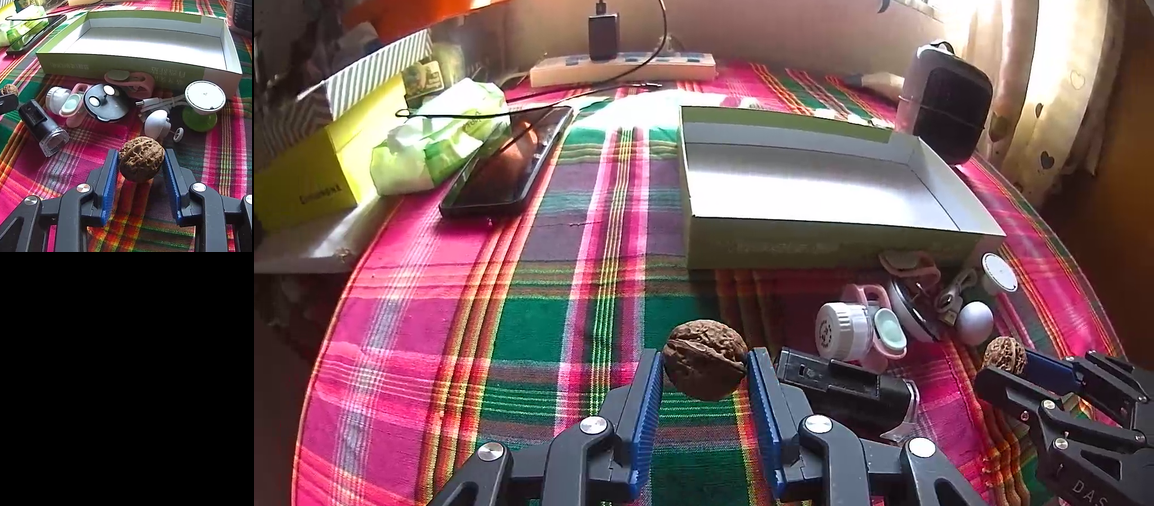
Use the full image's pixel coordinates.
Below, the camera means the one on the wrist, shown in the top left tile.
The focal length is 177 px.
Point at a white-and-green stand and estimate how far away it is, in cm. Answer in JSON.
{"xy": [203, 100], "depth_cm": 13.1}
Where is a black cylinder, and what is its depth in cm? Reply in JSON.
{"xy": [44, 127], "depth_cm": 13.6}
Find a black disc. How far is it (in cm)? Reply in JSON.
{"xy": [106, 102], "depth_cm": 15.4}
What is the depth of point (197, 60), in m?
0.214
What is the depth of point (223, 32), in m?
0.229
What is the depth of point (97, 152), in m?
0.143
